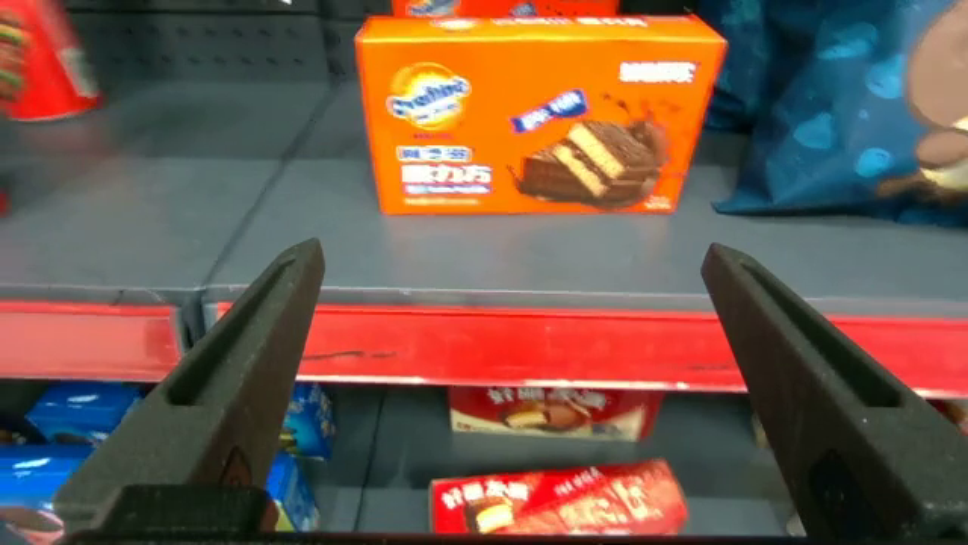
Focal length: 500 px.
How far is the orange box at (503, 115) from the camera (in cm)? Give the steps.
True size ≈ 17.9 cm
Endpoints: (366, 115), (702, 115)
Size in the image = 702 - 366 = 336 px
Depth = focal length * true size / size in the image = 500 * 17.9 / 336 = 26.6 cm
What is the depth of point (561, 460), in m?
0.623
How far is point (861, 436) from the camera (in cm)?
7.0
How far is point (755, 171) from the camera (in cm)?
29.9
